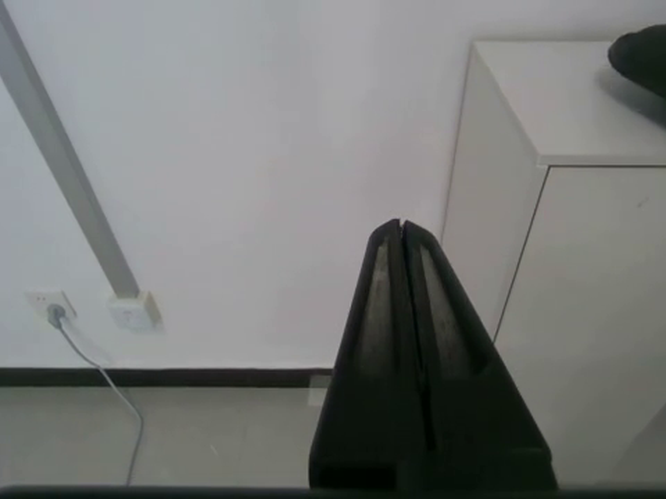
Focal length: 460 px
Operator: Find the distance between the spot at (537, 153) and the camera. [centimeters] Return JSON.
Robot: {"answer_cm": 35}
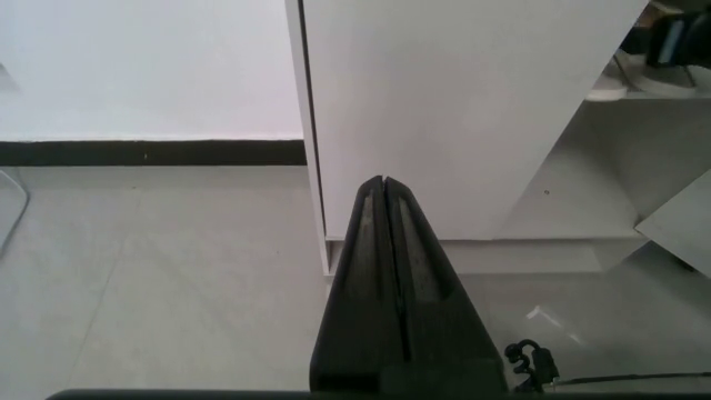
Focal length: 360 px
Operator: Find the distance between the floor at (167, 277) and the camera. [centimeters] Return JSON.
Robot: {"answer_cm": 68}
